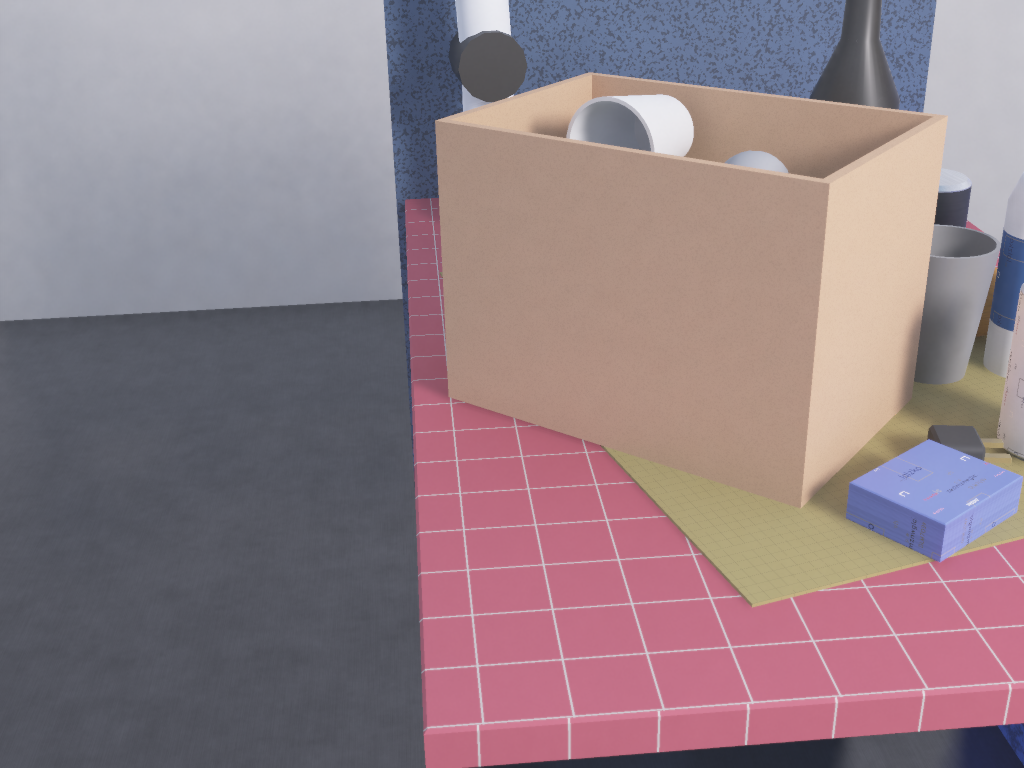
Input: Quick one: depth of the box at column 933, row 499?
A. 121.6 centimetres
B. 48.7 centimetres
C. 76.9 centimetres
Output: C. 76.9 centimetres
Input: Quick one: depth of the spot at pixel column 596, row 715?
A. 64.0 centimetres
B. 32.7 centimetres
C. 8.5 centimetres
D. 16.7 centimetres
Output: A. 64.0 centimetres
Input: Quick one: depth of the spot at pixel column 446, row 282?
A. 52.9 centimetres
B. 166.0 centimetres
C. 93.7 centimetres
Output: C. 93.7 centimetres
Input: Quick one: depth of the spot at pixel column 899, row 333?
A. 89.6 centimetres
B. 146.7 centimetres
Output: A. 89.6 centimetres
Input: Quick one: depth of the spot at pixel column 712, row 467?
A. 53.4 centimetres
B. 84.8 centimetres
Output: B. 84.8 centimetres
Input: Quick one: depth of the spot at pixel column 40, row 602?
A. 212.5 centimetres
B. 396.5 centimetres
Output: A. 212.5 centimetres
Input: Tell me which of the spot at pixel column 530, row 633 and the spot at pixel column 858, row 324 is more distant from the lens.
A. the spot at pixel column 858, row 324
B. the spot at pixel column 530, row 633
Output: A. the spot at pixel column 858, row 324
Input: I'm wondering how far the box at column 933, row 499 is from the spot at pixel column 530, row 633.
A. 26.9 centimetres
B. 52.0 centimetres
Output: A. 26.9 centimetres
